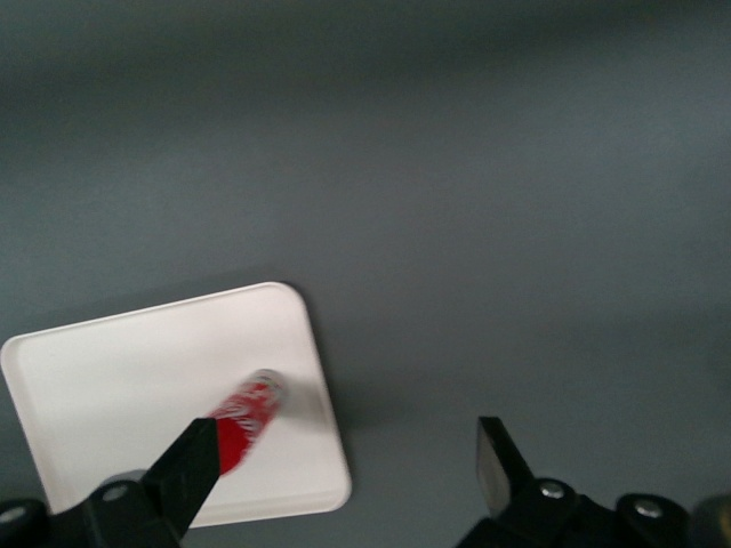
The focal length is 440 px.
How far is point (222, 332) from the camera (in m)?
0.48
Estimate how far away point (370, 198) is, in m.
0.44
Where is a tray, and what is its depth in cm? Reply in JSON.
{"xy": [113, 364], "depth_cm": 49.9}
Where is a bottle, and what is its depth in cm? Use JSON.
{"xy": [246, 418], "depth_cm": 38.8}
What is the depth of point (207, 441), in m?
0.13
